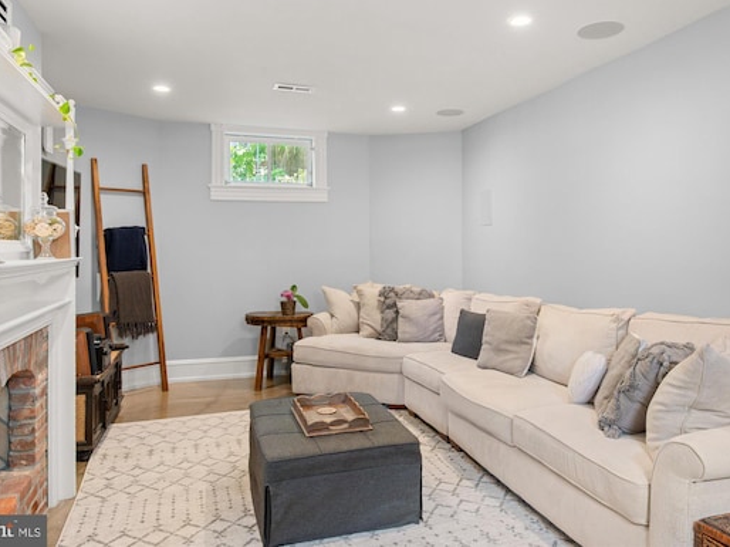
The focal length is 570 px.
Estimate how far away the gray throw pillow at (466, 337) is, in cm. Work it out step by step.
Endpoints: (475, 312), (464, 357)
Physical span: about 35.0 cm
Apparent span = sqrt((475 - 464)^2 + (357 - 312)^2) = 46 px
Depth = focal length * physical span / apparent span = 570 * 35.0 / 46 = 433.7 cm
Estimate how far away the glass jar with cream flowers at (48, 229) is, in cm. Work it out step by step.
Endpoints: (58, 210), (33, 257)
Physical span: about 25.7 cm
Apparent span = sqrt((58 - 33)^2 + (257 - 210)^2) = 53 px
Depth = focal length * physical span / apparent span = 570 * 25.7 / 53 = 276.4 cm
